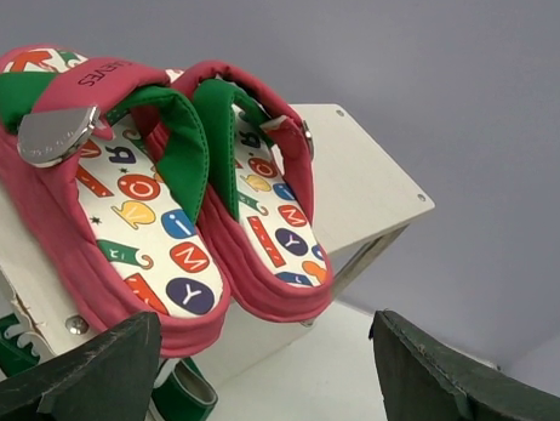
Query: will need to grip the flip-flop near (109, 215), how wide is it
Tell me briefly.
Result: 4.3 inches wide.
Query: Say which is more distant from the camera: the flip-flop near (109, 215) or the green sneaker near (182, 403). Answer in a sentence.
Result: I'd go with the green sneaker.
